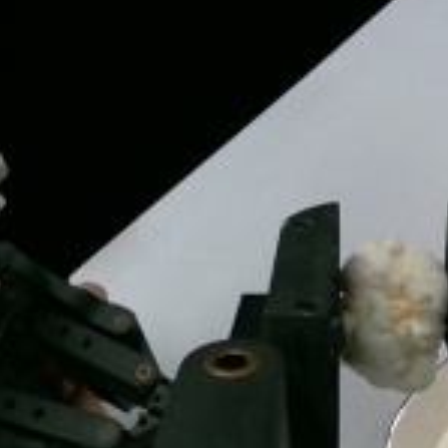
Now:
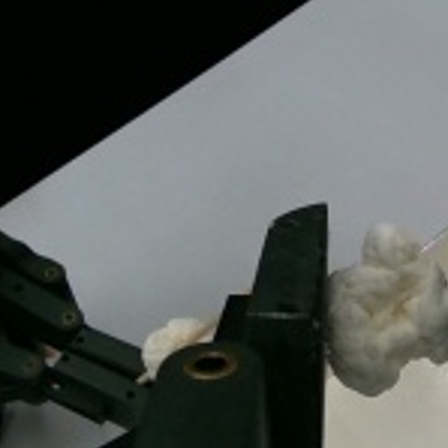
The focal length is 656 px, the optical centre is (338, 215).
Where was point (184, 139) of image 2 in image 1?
[277, 158]
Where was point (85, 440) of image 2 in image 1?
out of view
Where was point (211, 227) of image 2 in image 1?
hidden
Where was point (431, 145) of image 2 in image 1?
out of view
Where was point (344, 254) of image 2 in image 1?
out of view
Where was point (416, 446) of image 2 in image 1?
out of view
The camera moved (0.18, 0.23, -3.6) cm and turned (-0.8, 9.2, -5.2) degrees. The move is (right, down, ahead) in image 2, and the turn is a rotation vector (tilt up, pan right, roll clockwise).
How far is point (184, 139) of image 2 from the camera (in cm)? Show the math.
In image 1: (277, 158)
Lens distortion: small
Without the rotation = (277, 158) rotated by (0.8, -9.2, 5.2) degrees = (174, 137)
Shift in x = 174 - 184 = -10 px
Pixels from centre = 174 - 338 = -164 px
Depth = (focal length · move right - pixels from centre · move ahead) / shift = (656 · 0.18 - (-164) · (-3.6)) / (-10) = (118.08 - 590.4) / (-10) = -472.32 / (-10) = 47.2 cm
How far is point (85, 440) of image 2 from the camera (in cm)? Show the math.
In image 1: out of view, so can't triangulate
Estimated depth ≈ 29.6 cm
